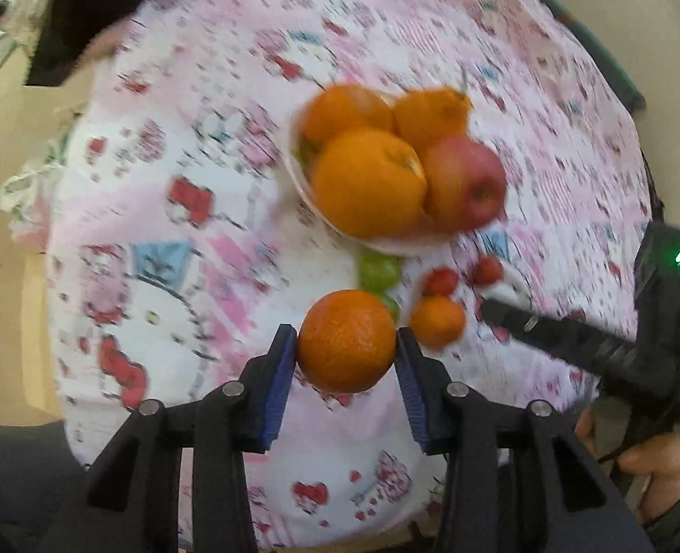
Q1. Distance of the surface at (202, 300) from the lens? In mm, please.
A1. It's 196 mm away.

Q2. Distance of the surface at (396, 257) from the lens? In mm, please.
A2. It's 235 mm away.

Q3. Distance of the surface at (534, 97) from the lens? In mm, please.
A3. It's 420 mm away.

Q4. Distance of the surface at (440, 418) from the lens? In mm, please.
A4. It's 71 mm away.

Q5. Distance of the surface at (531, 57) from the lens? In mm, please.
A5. It's 447 mm away.

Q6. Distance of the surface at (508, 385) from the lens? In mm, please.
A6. It's 243 mm away.

